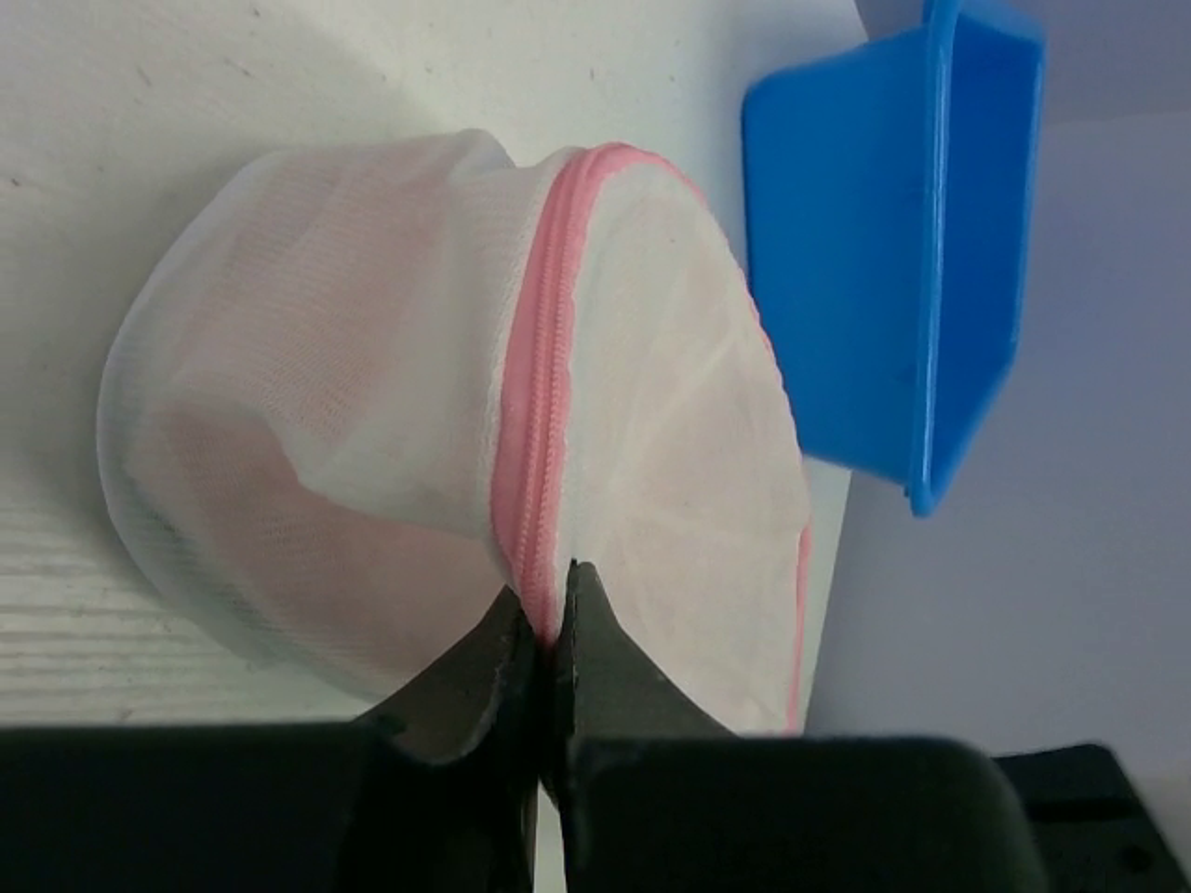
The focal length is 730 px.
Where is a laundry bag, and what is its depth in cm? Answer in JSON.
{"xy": [428, 373], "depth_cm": 12.5}
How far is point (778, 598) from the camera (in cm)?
22.7
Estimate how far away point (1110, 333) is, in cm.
69.3
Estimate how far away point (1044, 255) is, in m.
0.734
